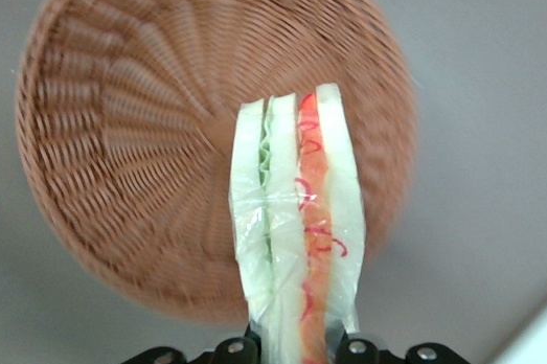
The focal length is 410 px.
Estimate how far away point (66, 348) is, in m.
0.382
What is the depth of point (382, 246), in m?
0.358
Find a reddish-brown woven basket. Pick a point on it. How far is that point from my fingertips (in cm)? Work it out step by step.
Where the fingertips would meet: at (301, 314), depth ≈ 16.3 cm
Reddish-brown woven basket: at (178, 26), depth ≈ 32.1 cm
Ahead = object depth - fingertip depth = 32.1 - 16.3 = 15.8 cm
Right of the fingertips ≈ -11.0 cm
Down from the fingertips ≈ -17.8 cm
Total distance = √(ahead² + right² + down²) = √(15.8² + (-11.0)² + (-17.8)²) = 26.2 cm
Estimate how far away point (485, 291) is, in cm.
36.2
